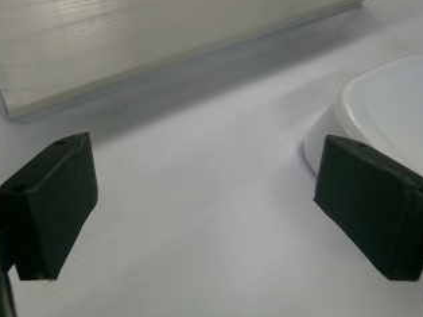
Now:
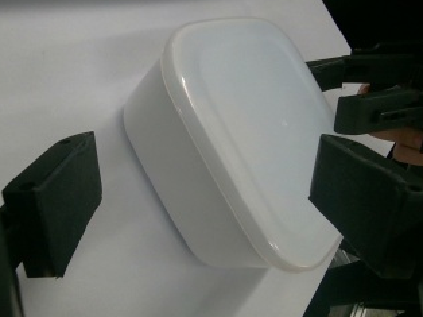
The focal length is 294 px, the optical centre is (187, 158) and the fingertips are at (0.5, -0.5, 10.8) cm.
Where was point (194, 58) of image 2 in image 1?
[359, 96]
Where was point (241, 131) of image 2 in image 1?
[409, 146]
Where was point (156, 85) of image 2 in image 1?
[328, 119]
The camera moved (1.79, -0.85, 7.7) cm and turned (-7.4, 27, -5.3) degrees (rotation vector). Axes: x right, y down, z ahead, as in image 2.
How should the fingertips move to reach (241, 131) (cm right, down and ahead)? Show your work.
Same point in image 1: (409, 146)
Lens distortion: small
With the camera's turn undone = (409, 146) rotated by (7.4, -27, 5.3) degrees = (242, 124)
Shift in y = 124 − 131 = -7 px, too small to triangulate
Depth by eye ≈ 12.7 cm
Right of the camera = (x − centre x) × depth / focal length = (241 − 187) × 12.7 / 294 = 2.3 cm
Down from the camera = (y − centre y) × depth / focal length = (131 − 158) × 12.7 / 294 = -1.2 cm
From the fingertips = (right, down, depth) − fingertips = (2.3, -1.2, 12.7) − (0.5, -0.5, 10.8) = (1.8, -0.7, 1.9) cm
Between the fingers? no
